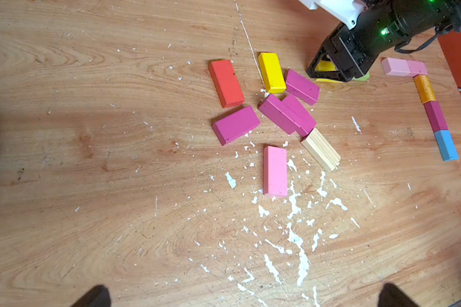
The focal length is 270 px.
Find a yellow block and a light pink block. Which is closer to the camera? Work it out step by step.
Yellow block: pixel (275, 84), depth: about 39.1 cm
Light pink block: pixel (275, 155), depth: about 35.4 cm
Comparison: 35.4 < 39.1
Closer to the camera: light pink block
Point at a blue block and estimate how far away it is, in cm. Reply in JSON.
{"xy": [444, 140], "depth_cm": 52.1}
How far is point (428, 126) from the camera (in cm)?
53.6
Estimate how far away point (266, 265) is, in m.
0.318
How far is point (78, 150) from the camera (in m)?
0.275
